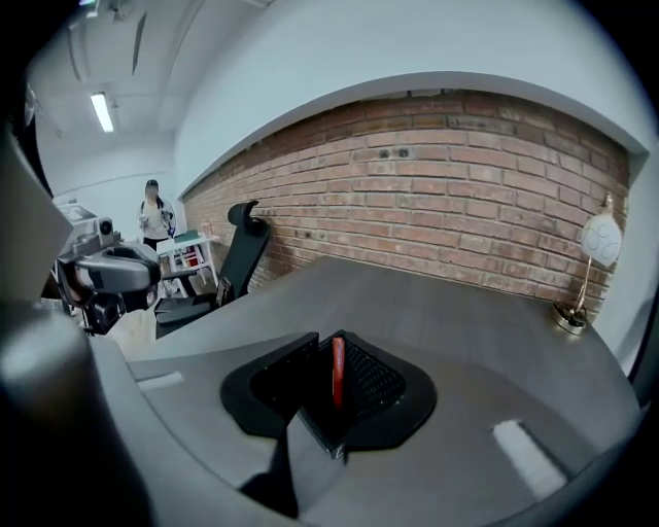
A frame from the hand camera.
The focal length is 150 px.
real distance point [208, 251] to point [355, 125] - 1572 millimetres.
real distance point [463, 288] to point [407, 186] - 405 millimetres.
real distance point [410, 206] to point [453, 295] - 333 millimetres.
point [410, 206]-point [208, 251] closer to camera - Point [410, 206].
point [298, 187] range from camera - 755 millimetres.
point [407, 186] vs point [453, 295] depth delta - 94 millimetres.
